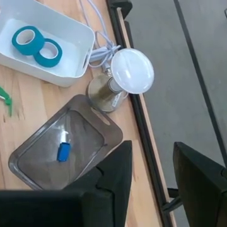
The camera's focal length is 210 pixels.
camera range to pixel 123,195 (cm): 8
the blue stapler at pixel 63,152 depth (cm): 45
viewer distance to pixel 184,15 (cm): 229
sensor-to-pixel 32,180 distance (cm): 43
